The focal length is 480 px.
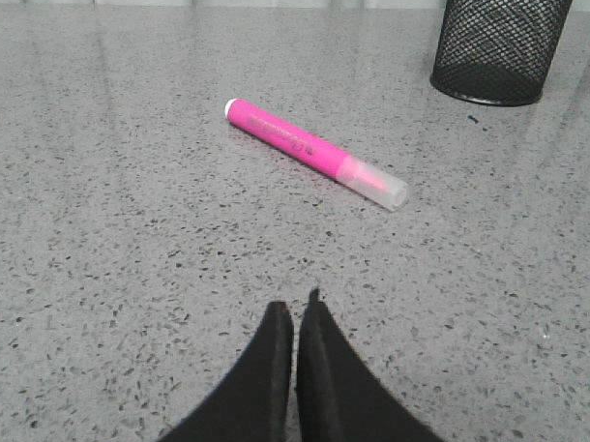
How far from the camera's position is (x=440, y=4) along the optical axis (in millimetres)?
562

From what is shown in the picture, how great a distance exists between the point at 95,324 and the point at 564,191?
0.23m

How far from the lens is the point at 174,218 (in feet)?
0.72

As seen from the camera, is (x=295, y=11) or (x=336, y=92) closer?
(x=336, y=92)

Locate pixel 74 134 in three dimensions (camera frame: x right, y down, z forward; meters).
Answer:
(-0.129, -0.051, 0.281)

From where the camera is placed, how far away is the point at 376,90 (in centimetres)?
35.1

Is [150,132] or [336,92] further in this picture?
[336,92]

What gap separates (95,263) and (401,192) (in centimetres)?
14.3

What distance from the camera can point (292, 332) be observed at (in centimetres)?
10.0

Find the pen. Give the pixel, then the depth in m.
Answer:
(315,154), 0.251 m

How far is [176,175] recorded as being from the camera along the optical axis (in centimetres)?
25.0

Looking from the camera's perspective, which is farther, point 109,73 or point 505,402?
point 109,73

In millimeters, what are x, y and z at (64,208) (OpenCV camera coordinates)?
(-107, -6, 224)

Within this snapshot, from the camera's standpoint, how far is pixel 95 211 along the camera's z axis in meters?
0.22

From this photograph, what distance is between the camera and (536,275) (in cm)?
19.8

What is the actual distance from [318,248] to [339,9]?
0.42 metres

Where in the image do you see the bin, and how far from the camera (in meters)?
(499, 40), 0.323 meters

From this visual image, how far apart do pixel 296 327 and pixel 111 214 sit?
0.11 m

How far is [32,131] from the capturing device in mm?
283
